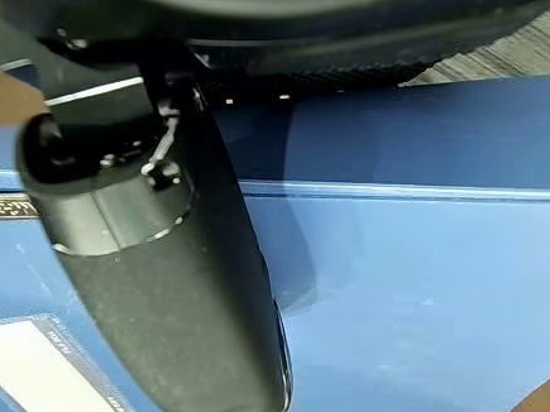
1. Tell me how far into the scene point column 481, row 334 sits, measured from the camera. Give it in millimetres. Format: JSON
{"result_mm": 128}
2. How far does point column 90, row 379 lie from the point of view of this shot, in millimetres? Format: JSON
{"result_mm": 158}
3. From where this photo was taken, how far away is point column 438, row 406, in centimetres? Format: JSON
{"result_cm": 17.0}
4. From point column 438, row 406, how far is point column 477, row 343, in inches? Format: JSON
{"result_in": 2.2}
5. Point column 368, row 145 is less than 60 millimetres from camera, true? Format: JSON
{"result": false}
